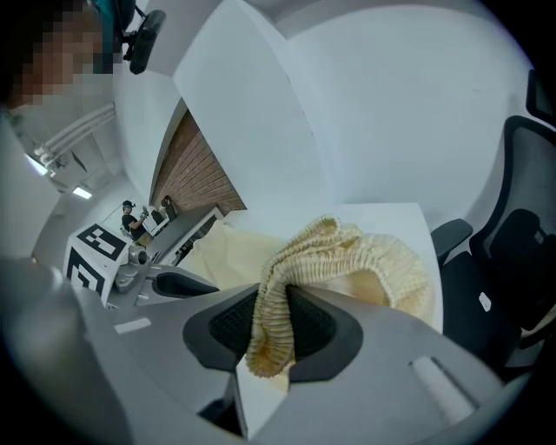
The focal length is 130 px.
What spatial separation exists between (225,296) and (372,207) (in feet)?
1.257

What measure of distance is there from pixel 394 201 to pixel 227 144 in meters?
0.703

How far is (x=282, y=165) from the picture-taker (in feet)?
1.256

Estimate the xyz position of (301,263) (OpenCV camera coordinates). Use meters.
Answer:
(0.019, 0.034, 0.096)

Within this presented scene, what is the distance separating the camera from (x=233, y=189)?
0.904 meters

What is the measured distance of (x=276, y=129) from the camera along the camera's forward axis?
31.2cm

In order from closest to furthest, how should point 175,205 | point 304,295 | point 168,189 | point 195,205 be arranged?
point 304,295, point 195,205, point 168,189, point 175,205

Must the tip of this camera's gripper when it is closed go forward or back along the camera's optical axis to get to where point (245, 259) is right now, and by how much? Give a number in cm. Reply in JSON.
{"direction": "forward", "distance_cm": 24.9}

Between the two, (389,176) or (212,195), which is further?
(212,195)

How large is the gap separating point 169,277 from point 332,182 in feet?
1.375

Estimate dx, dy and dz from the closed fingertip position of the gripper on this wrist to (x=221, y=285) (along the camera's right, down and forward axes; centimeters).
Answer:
(-13.5, 12.1, 20.2)

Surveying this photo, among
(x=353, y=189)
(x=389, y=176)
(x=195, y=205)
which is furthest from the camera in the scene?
(x=195, y=205)

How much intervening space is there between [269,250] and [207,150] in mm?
815

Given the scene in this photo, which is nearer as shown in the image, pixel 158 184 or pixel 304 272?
pixel 304 272

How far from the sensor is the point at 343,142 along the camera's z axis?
0.404m

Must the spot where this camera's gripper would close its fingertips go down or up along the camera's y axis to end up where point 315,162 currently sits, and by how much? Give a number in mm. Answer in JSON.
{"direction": "up", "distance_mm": 204}

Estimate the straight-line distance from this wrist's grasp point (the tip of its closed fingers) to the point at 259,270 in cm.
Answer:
20.7

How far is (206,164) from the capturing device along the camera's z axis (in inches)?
34.05

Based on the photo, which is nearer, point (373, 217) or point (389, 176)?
point (373, 217)

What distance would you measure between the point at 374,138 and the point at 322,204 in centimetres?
30.0

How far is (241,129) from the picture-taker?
0.360 metres

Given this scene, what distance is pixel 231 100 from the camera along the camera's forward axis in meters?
0.299

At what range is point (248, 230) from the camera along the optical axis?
1.597ft

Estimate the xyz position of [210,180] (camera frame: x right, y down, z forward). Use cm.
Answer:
(-52.5, -31.2, 96.9)

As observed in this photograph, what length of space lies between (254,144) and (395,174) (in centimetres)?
51.6

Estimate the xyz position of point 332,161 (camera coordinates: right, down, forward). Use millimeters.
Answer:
(218, -225, 463)

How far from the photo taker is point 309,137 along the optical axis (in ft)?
0.953
